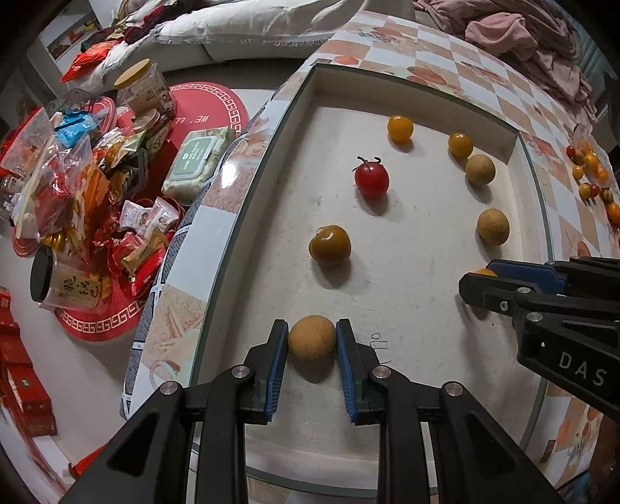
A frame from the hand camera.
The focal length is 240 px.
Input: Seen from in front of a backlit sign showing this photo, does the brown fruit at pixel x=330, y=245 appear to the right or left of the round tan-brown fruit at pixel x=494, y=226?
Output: Left
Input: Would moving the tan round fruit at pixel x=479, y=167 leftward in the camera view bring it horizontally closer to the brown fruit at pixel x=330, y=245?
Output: Yes
